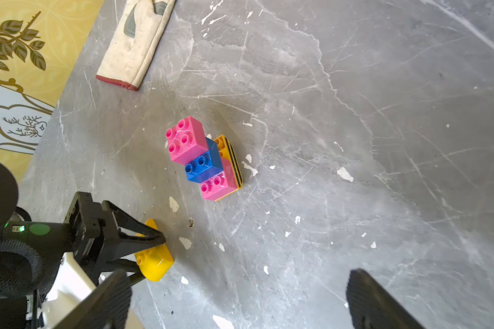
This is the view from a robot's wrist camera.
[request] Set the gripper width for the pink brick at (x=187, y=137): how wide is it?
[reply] 4 cm
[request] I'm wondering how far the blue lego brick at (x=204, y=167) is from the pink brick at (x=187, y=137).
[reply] 3 cm
